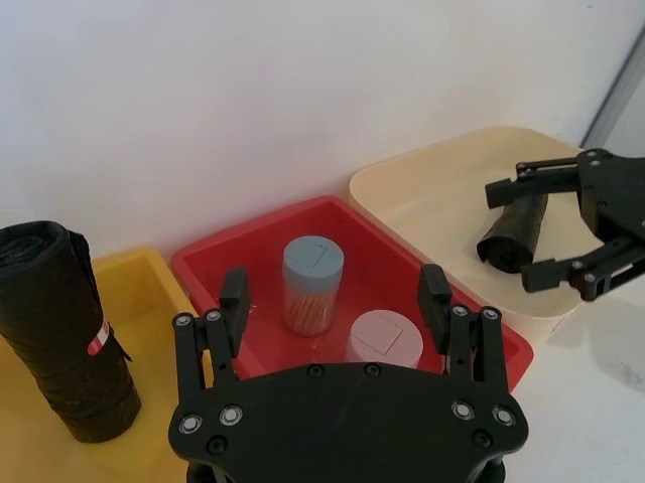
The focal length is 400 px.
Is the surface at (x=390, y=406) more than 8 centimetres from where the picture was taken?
yes
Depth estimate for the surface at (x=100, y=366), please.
Around 24 centimetres.
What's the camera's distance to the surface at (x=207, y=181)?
Looks like 33 centimetres.
